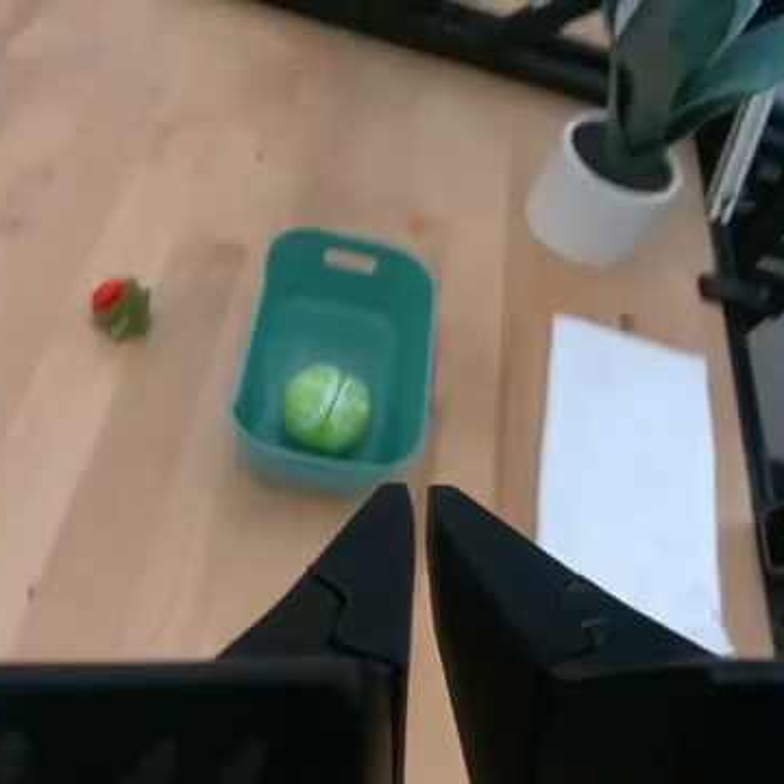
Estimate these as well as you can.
The gap from the gripper tips to the teal tub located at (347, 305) is around 37.2cm.
